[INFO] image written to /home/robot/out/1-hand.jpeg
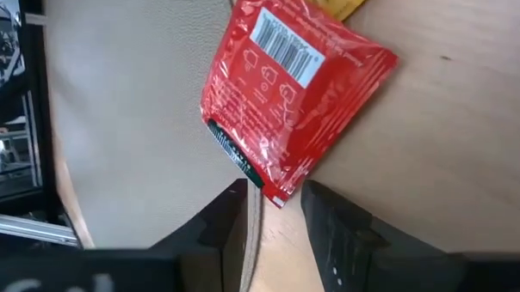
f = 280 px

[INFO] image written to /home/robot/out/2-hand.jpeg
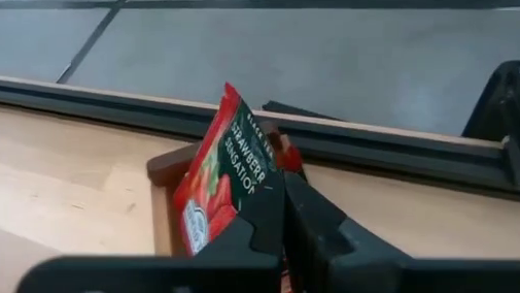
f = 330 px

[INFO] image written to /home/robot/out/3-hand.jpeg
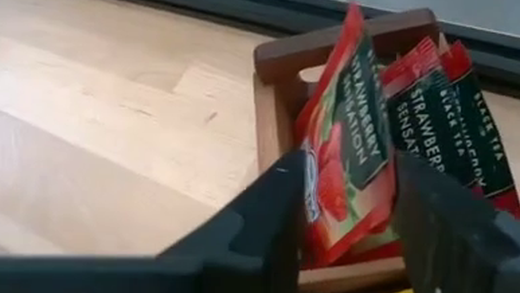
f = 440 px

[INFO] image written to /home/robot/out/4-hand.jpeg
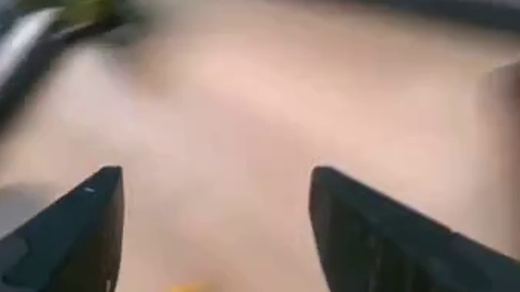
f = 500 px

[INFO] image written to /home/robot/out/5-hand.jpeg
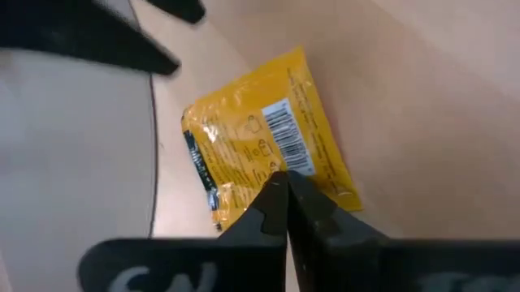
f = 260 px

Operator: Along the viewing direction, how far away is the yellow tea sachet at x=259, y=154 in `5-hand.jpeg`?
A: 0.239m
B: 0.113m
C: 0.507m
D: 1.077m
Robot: B
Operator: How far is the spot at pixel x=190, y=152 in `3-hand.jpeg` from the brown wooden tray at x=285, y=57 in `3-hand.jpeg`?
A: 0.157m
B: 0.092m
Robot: B
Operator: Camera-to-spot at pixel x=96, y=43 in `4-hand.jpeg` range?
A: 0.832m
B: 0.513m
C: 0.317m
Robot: B
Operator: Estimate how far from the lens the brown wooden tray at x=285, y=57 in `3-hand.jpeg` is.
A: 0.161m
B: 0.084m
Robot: A
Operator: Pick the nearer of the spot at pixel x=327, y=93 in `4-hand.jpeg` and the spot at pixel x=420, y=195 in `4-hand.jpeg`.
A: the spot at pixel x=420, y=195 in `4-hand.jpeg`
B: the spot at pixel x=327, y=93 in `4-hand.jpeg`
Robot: A
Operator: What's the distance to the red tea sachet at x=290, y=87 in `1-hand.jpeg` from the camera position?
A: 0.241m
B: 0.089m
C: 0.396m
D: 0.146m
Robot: B
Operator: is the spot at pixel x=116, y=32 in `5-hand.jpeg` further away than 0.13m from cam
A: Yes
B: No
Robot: B
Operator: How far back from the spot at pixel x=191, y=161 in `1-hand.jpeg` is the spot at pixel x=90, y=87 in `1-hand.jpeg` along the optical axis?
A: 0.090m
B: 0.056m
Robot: A
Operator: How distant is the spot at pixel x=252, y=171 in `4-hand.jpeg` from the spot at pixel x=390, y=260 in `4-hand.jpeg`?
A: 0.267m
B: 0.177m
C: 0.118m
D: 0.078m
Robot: A
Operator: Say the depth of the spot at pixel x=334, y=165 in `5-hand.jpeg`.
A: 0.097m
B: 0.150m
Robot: A
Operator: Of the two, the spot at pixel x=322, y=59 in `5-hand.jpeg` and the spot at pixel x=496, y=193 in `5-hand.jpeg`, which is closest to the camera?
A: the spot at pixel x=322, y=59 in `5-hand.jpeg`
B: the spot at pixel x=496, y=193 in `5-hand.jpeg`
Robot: B
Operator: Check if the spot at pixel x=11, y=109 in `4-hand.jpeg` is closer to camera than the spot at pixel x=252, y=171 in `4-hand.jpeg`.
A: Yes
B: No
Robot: B
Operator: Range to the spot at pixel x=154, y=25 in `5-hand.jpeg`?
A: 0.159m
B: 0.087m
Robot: A
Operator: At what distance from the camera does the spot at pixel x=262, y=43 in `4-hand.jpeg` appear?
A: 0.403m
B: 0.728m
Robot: A
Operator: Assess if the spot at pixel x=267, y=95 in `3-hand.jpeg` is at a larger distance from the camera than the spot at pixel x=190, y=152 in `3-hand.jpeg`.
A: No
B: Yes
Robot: A
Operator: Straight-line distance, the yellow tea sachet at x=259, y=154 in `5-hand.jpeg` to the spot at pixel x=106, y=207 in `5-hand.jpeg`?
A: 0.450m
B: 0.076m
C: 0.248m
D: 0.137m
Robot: D
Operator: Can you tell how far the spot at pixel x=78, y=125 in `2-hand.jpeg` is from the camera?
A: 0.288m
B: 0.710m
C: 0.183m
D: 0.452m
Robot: A
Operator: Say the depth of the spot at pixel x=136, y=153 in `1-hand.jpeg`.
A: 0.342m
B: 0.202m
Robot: B
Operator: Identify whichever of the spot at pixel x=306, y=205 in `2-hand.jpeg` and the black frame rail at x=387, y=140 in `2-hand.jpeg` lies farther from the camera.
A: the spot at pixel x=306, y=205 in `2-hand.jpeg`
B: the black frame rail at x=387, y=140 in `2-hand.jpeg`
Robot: B
